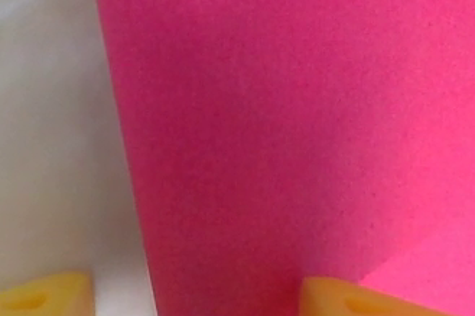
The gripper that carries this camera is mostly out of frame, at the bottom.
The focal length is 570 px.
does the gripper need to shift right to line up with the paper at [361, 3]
yep
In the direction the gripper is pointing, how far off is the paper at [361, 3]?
13 mm
